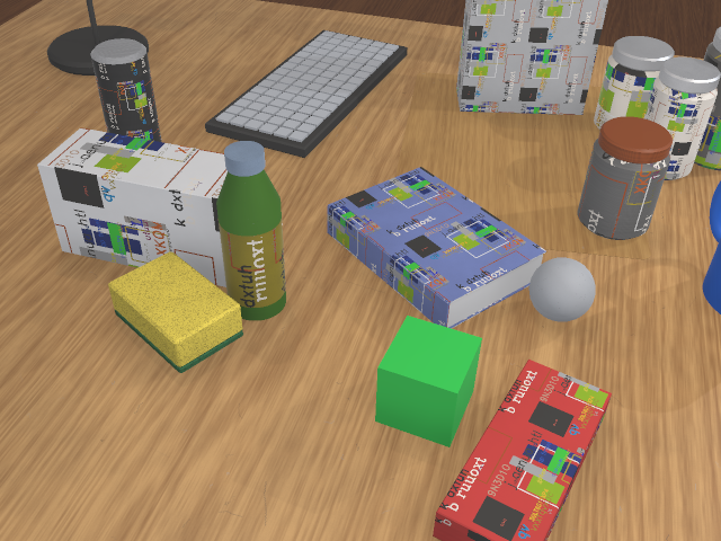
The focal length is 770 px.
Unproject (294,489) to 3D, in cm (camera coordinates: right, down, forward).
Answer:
(-4.5, 15.0, 53.0)

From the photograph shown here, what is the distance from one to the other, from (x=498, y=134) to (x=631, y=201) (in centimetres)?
23.0

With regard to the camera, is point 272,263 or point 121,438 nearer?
point 121,438

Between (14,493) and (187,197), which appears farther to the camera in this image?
(187,197)

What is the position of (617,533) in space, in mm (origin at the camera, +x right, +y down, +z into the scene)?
(169, 173, 509)

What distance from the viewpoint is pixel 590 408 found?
1.814ft

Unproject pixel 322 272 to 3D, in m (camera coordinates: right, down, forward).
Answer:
(-0.035, 0.002, 0.709)

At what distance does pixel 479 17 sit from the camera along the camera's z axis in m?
0.873

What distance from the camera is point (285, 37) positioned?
1.110 meters

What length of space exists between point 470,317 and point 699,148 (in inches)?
14.77

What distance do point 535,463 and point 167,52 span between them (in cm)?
79.4

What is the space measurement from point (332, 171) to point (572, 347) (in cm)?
33.3

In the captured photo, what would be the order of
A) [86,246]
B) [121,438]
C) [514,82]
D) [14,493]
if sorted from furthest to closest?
[514,82]
[86,246]
[121,438]
[14,493]

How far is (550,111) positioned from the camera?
945 mm

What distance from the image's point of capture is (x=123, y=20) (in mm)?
1146

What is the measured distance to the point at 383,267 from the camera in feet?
2.270

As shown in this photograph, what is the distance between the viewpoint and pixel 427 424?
1.819 feet

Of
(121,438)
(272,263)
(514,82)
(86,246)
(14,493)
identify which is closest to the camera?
(14,493)

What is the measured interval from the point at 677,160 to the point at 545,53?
198 mm

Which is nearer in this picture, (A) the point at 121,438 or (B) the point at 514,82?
(A) the point at 121,438

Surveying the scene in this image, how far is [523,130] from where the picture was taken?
3.008 ft

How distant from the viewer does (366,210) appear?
72.8 cm
